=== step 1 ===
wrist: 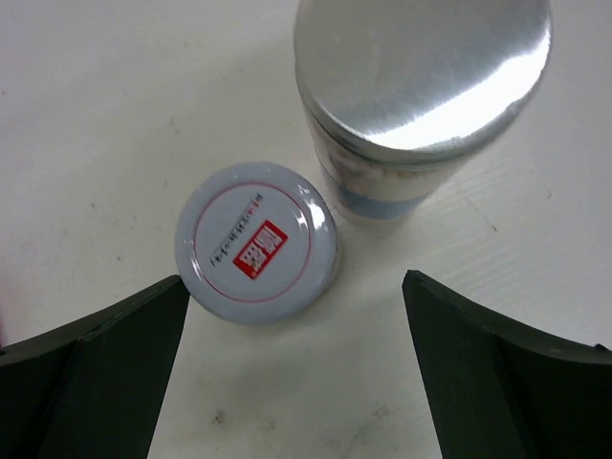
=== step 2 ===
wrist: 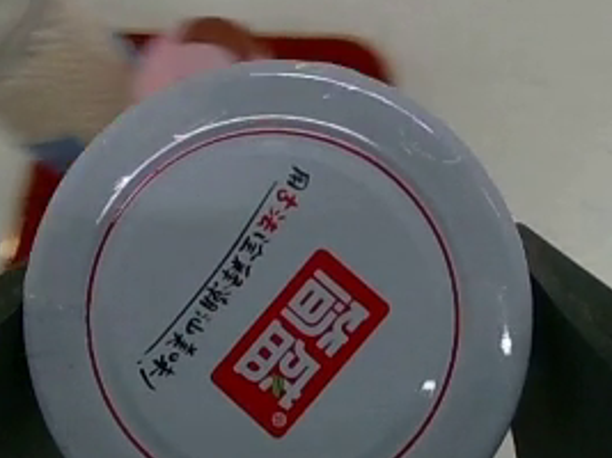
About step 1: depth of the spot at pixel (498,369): 7.4 centimeters
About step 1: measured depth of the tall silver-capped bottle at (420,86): 8.3 centimeters
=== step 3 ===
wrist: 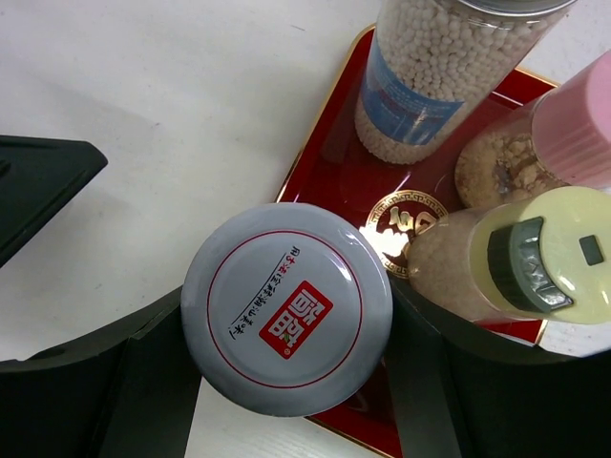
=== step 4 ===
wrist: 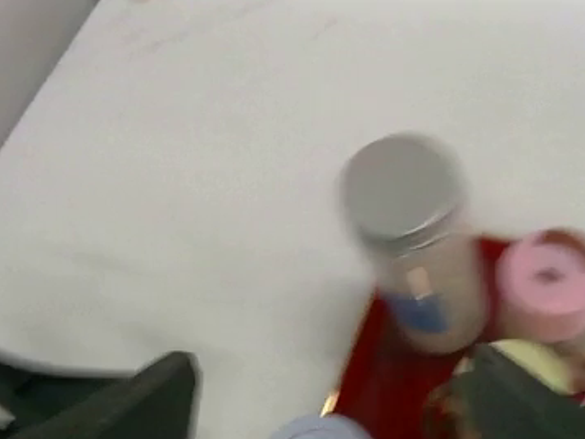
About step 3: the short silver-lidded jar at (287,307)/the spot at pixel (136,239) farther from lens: The spot at pixel (136,239)
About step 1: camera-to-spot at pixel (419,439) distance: 21.5 centimeters
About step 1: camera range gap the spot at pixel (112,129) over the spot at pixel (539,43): 17.2 centimeters
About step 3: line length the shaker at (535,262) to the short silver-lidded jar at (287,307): 8.3 centimeters
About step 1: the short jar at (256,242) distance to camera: 14.0 centimeters
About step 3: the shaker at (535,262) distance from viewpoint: 12.2 centimeters
